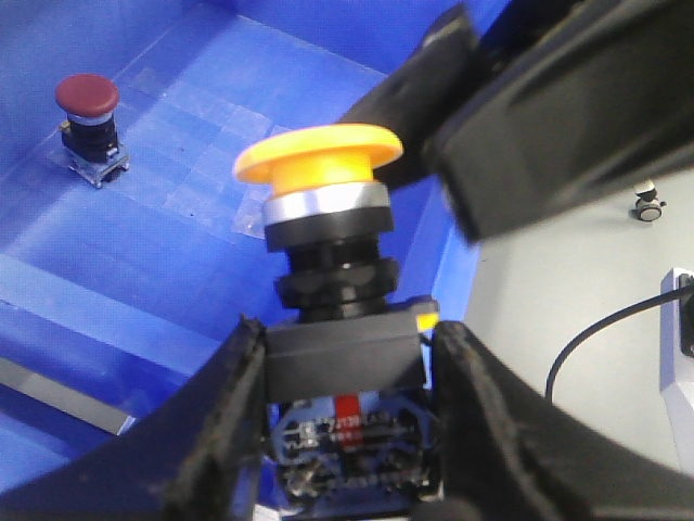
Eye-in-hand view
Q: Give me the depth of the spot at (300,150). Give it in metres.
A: 0.112 metres
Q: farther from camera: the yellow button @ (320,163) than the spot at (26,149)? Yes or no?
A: No
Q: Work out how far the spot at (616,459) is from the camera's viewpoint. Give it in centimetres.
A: 6.8 centimetres
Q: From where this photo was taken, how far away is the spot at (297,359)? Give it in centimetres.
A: 11.1 centimetres
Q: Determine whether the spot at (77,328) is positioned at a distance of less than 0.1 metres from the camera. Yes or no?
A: No
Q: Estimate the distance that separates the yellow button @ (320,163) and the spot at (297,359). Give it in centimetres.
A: 4.2 centimetres
